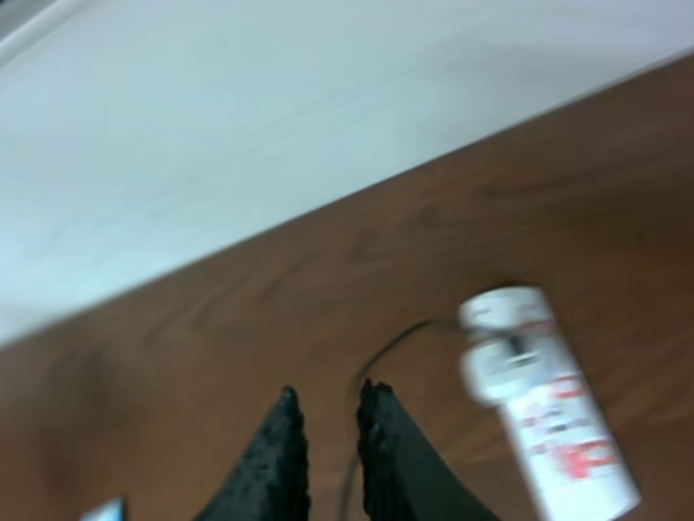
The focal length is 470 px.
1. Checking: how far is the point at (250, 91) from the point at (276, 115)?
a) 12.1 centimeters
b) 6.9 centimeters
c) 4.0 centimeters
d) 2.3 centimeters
c
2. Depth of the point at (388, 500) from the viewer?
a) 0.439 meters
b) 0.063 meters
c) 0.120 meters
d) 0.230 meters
b
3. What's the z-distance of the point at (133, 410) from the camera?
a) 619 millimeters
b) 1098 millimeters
a
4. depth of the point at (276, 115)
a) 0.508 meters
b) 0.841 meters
a
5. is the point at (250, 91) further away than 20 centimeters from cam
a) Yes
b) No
a
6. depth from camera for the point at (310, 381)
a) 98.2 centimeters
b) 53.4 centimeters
b
